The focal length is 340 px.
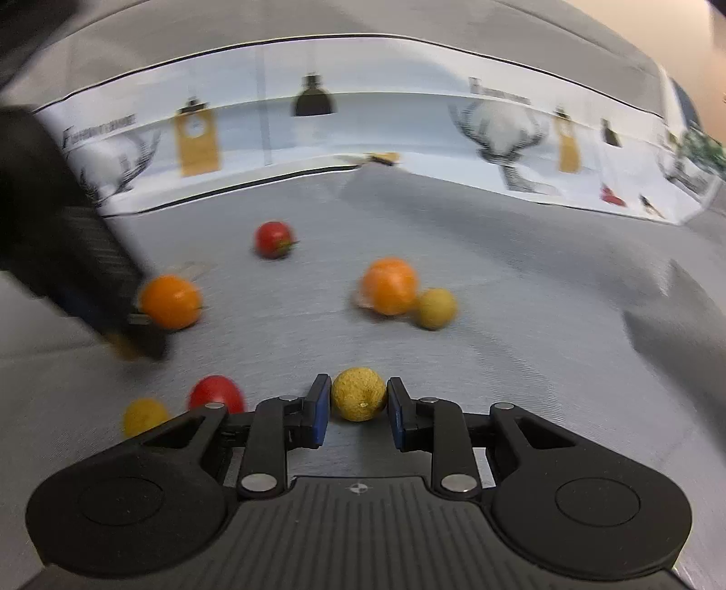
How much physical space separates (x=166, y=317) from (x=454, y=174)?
1.323 ft

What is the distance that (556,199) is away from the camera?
0.448 m

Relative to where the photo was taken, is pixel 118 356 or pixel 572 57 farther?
pixel 572 57

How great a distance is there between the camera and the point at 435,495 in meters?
0.055

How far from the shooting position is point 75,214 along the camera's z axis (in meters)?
0.074

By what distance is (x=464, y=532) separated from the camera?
0.044 metres

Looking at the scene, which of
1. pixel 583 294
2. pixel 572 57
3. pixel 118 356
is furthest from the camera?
pixel 572 57

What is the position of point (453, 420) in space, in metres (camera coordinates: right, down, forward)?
(0.025, 0.031, 0.085)

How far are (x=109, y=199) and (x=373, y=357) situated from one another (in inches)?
17.34

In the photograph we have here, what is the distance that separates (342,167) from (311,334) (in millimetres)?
236

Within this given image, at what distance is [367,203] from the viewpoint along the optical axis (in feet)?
1.087

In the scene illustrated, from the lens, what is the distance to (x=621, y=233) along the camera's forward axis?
0.736ft

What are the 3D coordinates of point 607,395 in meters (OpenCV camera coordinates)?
(0.148, 0.054, 0.159)

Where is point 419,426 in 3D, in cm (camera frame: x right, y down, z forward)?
(1.7, 3.6, 9.4)

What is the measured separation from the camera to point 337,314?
0.706ft

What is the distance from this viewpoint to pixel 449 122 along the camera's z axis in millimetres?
442

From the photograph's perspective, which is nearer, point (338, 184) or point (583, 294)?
point (583, 294)

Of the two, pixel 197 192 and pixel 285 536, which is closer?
pixel 285 536

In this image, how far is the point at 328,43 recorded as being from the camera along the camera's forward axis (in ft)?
1.174

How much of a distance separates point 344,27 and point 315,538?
0.517 meters

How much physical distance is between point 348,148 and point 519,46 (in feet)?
1.212

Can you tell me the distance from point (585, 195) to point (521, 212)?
361 millimetres

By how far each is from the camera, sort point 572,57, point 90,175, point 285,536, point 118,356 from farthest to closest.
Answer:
point 572,57
point 90,175
point 118,356
point 285,536
